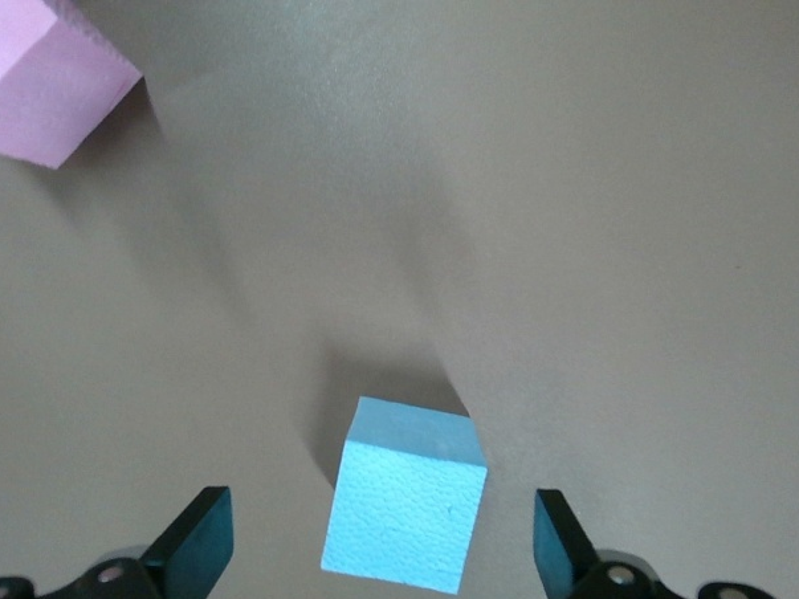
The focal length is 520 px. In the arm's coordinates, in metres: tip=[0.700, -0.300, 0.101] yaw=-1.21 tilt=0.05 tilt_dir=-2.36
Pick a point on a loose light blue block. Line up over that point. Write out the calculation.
Loose light blue block: pixel (404, 509)
Where the gripper would land: (387, 462)
Offset right in the picture: about 0.007 m
Offset up in the picture: about -0.021 m
Picture right, in the arm's axes = (cos(yaw), sin(yaw)) = (cos(-1.21), sin(-1.21)) = (0.353, -0.936)
Picture up, in the arm's axes = (-sin(yaw), cos(yaw)) = (0.936, 0.353)
Move = offset right * picture right + offset up * picture up = 0.007 * (0.353, -0.936) + (-0.021) * (0.936, 0.353) = (-0.017, -0.014) m
New position = tip + move = (0.700, -0.300) + (-0.017, -0.014) = (0.683, -0.314) m
Distance to move = sqrt((-0.017)^2 + (-0.014)^2) = 0.022 m
Already lined up (within 0.02 m)? 0.022 >= 0.02, so no
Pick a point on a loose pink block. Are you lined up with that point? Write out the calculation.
Loose pink block: pixel (47, 80)
Where the gripper would land: (387, 462)
Offset right in the picture: about -0.131 m
Offset up in the picture: about 0.155 m
Picture right, in the arm's axes = (cos(yaw), sin(yaw)) = (cos(-1.21), sin(-1.21)) = (0.353, -0.936)
Picture up, in the arm's axes = (-sin(yaw), cos(yaw)) = (0.936, 0.353)
Move = offset right * picture right + offset up * picture up = -0.131 * (0.353, -0.936) + 0.155 * (0.936, 0.353) = (0.099, 0.177) m
New position = tip + move = (0.700, -0.300) + (0.099, 0.177) = (0.799, -0.123) m
Distance to move = sqrt(0.099^2 + 0.177^2) = 0.203 m
Lined up (within 0.02 m)? 0.203 >= 0.02, so no
